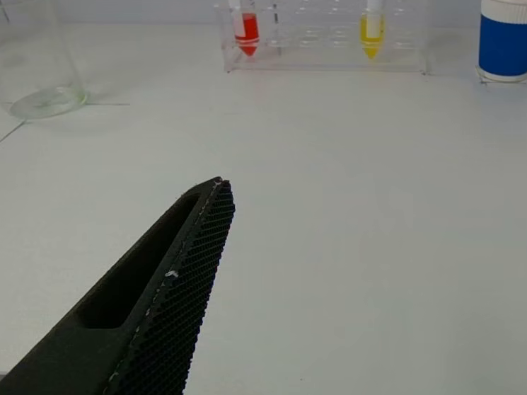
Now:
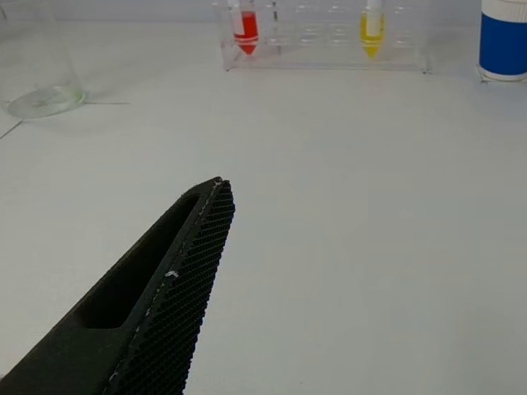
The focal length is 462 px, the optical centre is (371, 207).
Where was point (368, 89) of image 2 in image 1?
[368, 90]
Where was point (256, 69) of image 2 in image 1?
[257, 71]
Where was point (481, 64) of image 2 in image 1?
[480, 65]
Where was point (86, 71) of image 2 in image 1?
[88, 72]
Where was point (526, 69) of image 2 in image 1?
[525, 70]
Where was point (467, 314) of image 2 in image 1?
[466, 313]
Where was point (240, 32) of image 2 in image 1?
[241, 34]
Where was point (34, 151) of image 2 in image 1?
[36, 151]
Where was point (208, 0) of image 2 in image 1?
[209, 2]
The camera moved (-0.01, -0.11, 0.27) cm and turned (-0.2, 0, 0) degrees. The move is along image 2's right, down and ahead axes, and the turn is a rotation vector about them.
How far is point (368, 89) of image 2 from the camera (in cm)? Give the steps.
Match in image 1: (368, 90)
Lens distortion: small
Without the rotation = (368, 90) rotated by (0.2, 0, 0) degrees = (368, 88)
Parallax in y = 88 - 89 = -1 px, too small to triangulate
Depth ~ 49.5 cm
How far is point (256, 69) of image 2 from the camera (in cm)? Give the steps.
Match in image 1: (257, 71)
Lens distortion: small
Without the rotation = (257, 71) rotated by (0.2, 0, 0) degrees = (257, 69)
Parallax in x = 257 - 256 = 1 px, too small to triangulate
Depth ~ 53.3 cm
